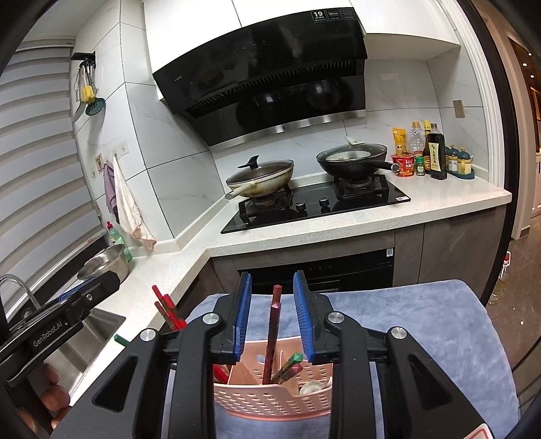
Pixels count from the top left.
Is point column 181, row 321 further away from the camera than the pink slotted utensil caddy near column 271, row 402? yep
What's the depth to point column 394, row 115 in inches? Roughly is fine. Approximately 36 inches.
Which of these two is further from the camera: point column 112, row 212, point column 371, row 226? point column 112, row 212
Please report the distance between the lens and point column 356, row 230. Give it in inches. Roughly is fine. Depth: 25 inches.
